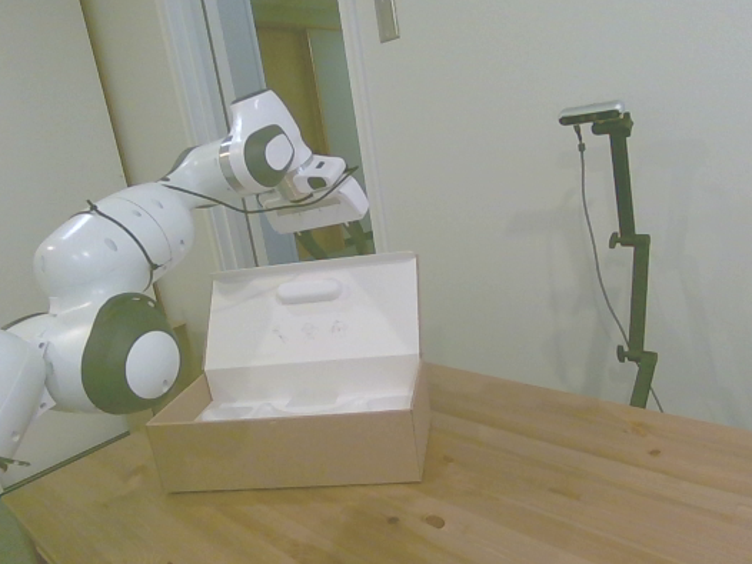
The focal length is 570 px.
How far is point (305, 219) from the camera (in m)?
1.012
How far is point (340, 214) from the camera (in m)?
0.981
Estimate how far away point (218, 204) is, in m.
0.892
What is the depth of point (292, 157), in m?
0.877
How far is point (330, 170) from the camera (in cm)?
93.4
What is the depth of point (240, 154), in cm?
81.8
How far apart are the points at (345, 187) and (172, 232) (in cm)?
34.6
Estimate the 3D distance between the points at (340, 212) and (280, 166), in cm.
15.4
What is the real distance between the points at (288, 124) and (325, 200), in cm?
14.0
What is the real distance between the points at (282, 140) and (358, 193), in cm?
15.9
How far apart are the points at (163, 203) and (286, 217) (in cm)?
37.7
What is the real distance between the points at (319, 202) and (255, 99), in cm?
19.9
